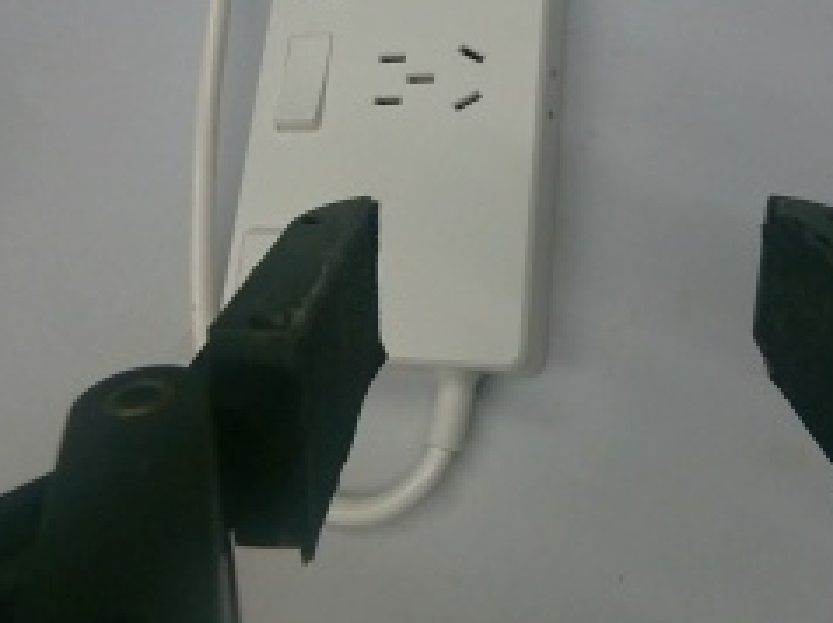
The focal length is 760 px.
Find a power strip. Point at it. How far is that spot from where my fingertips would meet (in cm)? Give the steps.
Where the fingertips would meet: at (562, 250), depth: about 11.2 cm
Power strip: at (407, 85), depth: about 21.2 cm
Forward = object depth - fingertip depth = 21.2 - 11.2 = 10.0 cm
Right of the fingertips: about -3.5 cm
Down from the fingertips: about -4.0 cm
Straight-line distance = sqrt(forward^2 + right^2 + down^2) = sqrt(10.0^2 + (-3.5)^2 + (-4.0)^2) = 11.3 cm
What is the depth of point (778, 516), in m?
0.19
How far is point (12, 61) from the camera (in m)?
0.28
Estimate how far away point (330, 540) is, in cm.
21.0
